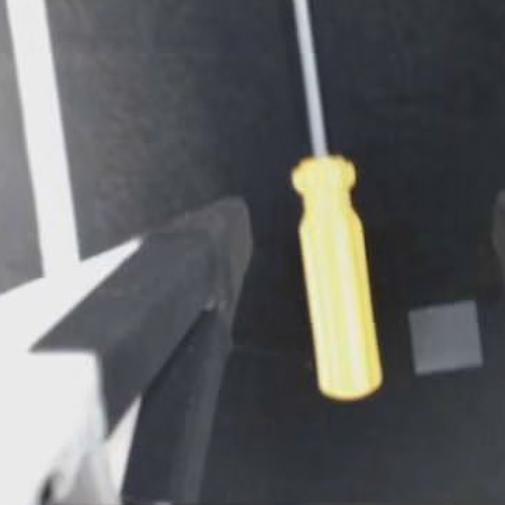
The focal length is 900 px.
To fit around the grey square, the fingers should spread 0.021 m.
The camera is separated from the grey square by 0.271 m.
